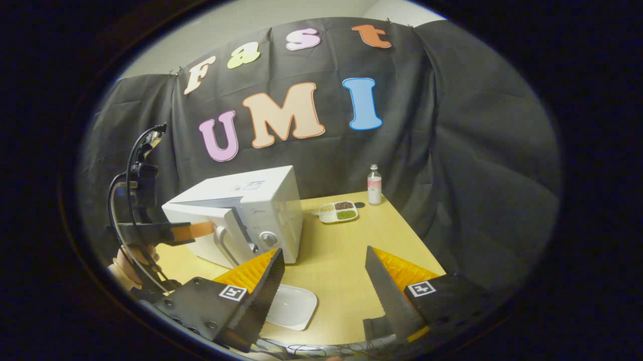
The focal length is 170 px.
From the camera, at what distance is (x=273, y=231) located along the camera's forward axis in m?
0.34

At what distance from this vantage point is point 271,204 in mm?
320

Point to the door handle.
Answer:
(222, 242)

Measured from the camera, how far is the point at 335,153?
722 mm

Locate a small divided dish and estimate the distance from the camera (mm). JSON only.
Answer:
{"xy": [339, 211], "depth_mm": 647}

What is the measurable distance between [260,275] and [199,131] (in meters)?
0.99

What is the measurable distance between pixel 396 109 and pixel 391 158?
275mm

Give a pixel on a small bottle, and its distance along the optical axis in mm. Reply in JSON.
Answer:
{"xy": [374, 184], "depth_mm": 620}

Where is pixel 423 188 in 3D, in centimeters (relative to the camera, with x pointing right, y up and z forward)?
(55.2, -2.4, 75.6)

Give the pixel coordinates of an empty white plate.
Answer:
[291, 307]

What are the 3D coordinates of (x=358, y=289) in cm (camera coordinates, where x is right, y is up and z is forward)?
(8.5, -27.6, 29.1)

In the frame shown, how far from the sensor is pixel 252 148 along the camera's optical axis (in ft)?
2.36

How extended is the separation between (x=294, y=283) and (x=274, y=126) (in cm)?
69.9

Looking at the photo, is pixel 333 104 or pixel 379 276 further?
pixel 333 104

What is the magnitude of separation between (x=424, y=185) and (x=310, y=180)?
61.6 centimetres

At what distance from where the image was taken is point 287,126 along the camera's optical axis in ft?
2.21

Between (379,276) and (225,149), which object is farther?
(225,149)

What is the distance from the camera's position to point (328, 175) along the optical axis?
76.7cm

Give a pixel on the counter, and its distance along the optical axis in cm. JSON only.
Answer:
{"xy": [346, 240], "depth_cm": 47.8}

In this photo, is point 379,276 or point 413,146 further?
point 413,146

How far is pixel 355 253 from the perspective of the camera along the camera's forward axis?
0.41 metres

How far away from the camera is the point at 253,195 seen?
336 millimetres
